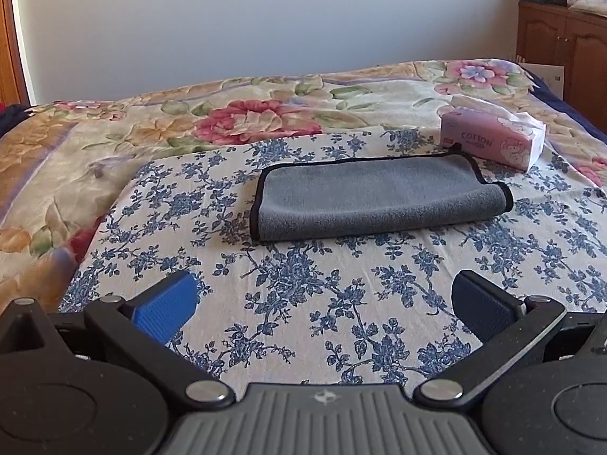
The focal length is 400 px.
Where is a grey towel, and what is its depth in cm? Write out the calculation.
Location: (386, 194)
Edges: (253, 204), (506, 186)
Span in the image = sqrt((506 - 253)^2 + (204 - 186)^2) = 254 px
Physical span: about 29.9 cm
Depth = focal length * physical span / span in the image = 400 * 29.9 / 254 = 47.1 cm
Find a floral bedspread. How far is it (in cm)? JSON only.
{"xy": [16, 227], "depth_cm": 46.5}
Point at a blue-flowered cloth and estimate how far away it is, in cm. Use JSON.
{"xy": [356, 310], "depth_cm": 33.0}
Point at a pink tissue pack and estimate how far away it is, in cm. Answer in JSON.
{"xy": [502, 136], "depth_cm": 55.4}
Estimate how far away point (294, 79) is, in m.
1.04
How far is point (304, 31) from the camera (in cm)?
172.4
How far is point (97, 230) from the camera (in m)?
0.45
